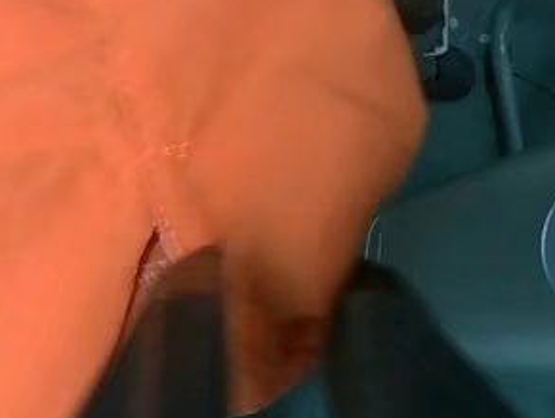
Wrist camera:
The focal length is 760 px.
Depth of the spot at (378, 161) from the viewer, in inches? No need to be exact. I'd say 4 in.
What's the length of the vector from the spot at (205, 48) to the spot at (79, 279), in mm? Somewhere around 44 mm.
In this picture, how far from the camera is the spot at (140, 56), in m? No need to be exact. 0.11 m.
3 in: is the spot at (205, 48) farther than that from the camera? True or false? True
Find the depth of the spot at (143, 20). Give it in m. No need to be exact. It's roughly 0.11 m from the lens.
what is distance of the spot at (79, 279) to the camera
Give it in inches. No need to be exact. Estimated at 5 in.
